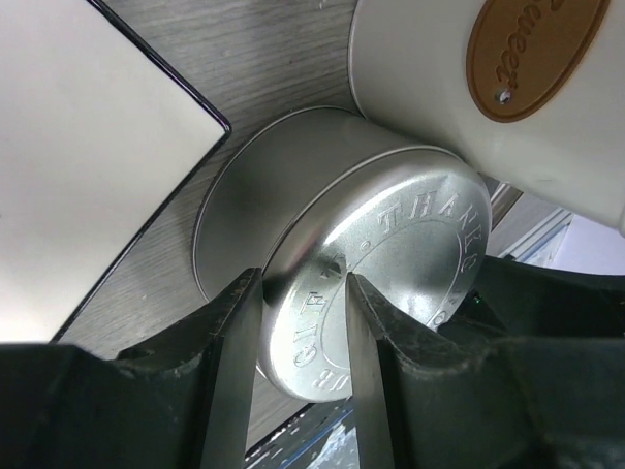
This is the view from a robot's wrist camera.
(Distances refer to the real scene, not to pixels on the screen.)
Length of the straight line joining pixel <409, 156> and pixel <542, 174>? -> 48 mm.
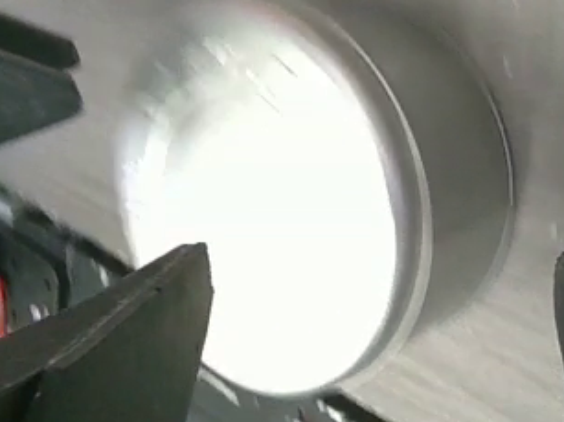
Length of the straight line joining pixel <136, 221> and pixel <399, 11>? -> 125 mm.
